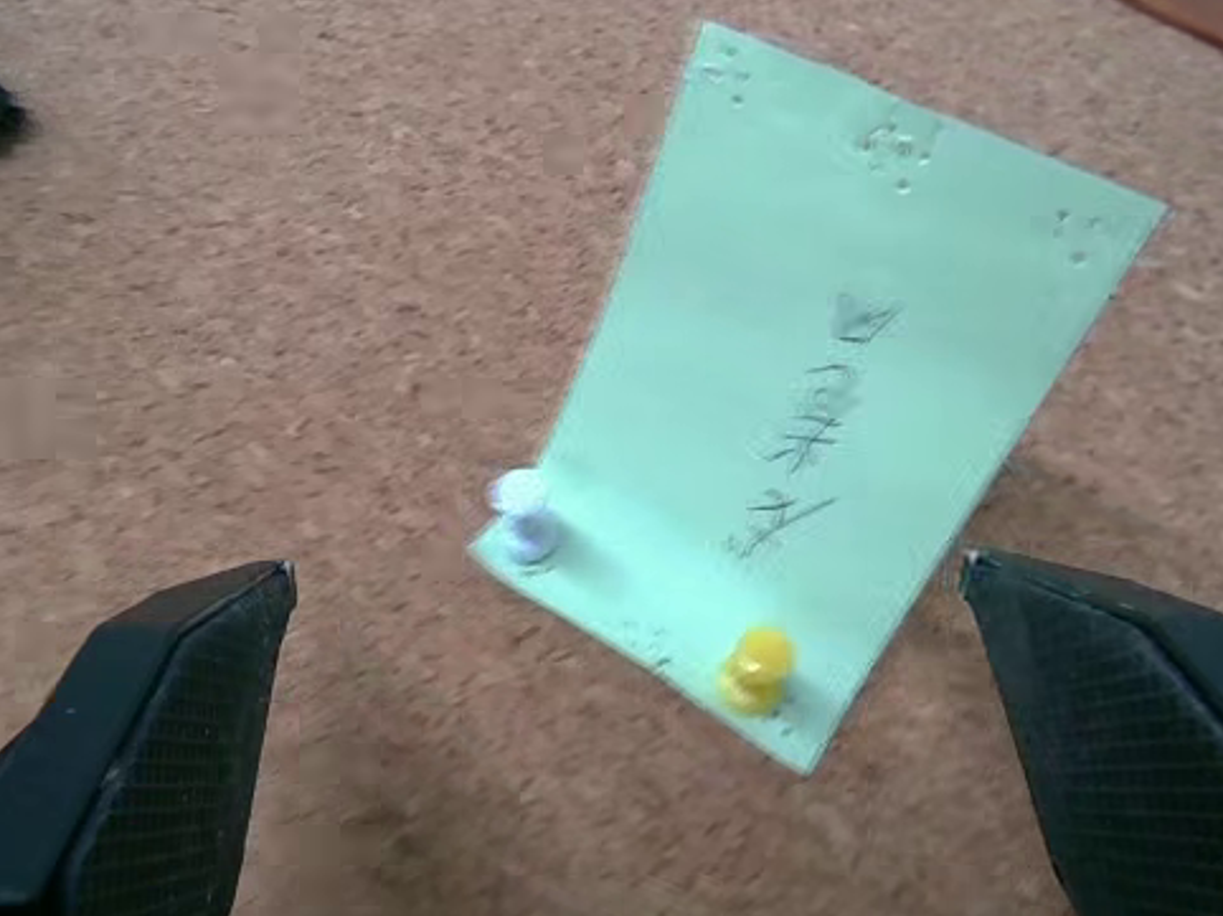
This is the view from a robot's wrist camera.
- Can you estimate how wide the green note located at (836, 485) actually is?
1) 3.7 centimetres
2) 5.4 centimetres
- 2
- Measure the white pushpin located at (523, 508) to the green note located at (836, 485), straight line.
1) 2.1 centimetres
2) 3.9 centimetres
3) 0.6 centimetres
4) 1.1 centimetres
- 2
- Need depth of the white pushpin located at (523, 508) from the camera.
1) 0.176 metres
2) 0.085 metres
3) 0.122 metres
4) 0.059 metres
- 3
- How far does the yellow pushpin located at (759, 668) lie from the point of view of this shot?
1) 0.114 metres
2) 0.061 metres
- 1
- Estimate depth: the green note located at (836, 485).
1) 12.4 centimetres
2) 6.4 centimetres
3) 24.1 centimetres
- 1
